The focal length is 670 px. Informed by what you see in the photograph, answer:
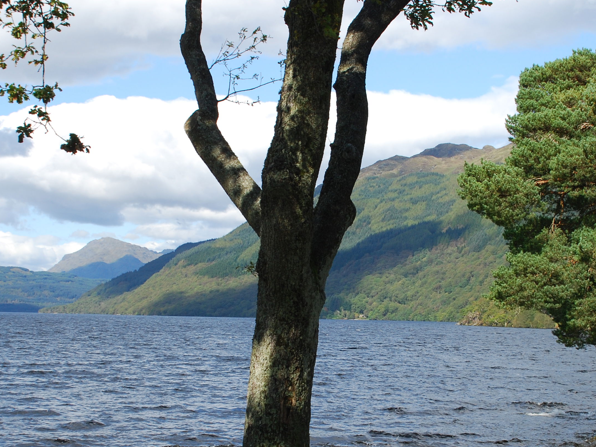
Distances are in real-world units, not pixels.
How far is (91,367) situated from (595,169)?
118ft

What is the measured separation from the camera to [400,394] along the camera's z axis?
30691 mm

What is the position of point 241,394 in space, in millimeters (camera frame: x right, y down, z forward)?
(-2539, 7646, 29539)

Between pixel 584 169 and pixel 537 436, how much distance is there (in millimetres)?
9181

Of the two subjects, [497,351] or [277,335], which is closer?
[277,335]

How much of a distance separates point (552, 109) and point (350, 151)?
10356 mm

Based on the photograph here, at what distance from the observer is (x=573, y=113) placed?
15.3 m

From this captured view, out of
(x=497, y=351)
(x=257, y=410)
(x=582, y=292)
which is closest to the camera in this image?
(x=257, y=410)

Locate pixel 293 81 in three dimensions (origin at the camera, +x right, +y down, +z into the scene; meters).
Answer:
(-0.04, -1.44, 6.97)

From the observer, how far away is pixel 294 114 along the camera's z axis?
271 inches

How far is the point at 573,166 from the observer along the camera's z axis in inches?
580

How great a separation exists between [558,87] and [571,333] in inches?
256

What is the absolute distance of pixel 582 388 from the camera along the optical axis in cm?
3435

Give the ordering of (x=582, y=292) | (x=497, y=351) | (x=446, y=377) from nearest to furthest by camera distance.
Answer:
(x=582, y=292), (x=446, y=377), (x=497, y=351)

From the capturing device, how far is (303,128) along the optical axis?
6856 millimetres

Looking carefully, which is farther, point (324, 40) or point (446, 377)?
point (446, 377)

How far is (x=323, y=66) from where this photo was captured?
695 centimetres

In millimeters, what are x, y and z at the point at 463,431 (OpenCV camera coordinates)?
(5228, 6571, 20586)

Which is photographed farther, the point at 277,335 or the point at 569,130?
the point at 569,130

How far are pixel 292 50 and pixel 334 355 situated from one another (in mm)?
55427

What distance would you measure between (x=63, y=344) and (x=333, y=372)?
126 ft

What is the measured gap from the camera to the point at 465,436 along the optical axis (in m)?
19.8

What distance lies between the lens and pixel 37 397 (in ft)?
88.4
